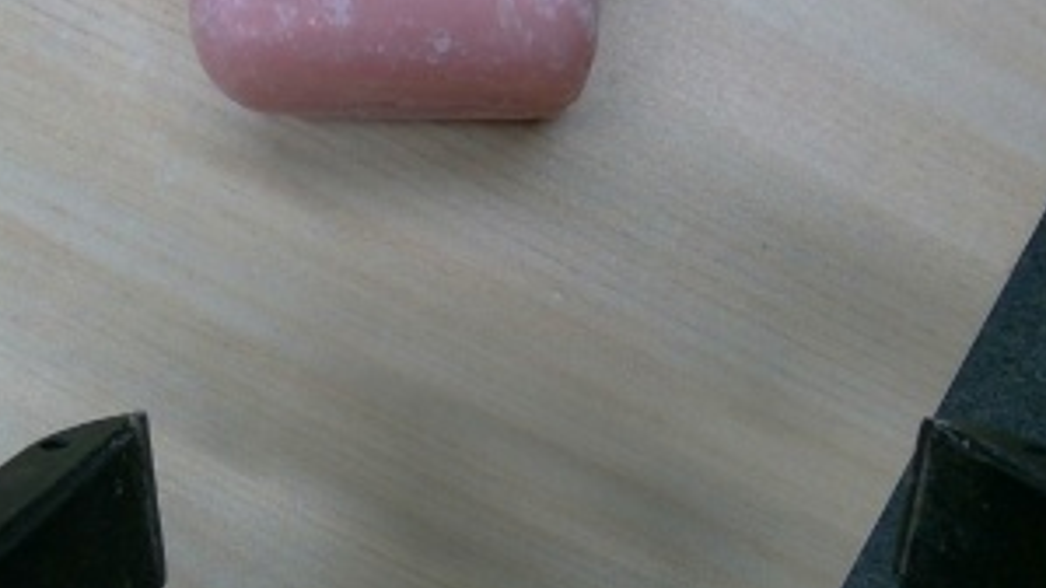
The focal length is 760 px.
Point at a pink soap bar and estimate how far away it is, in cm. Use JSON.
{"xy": [323, 43], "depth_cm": 9.6}
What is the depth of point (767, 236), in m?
0.129
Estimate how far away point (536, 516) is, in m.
0.133
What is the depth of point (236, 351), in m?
0.127
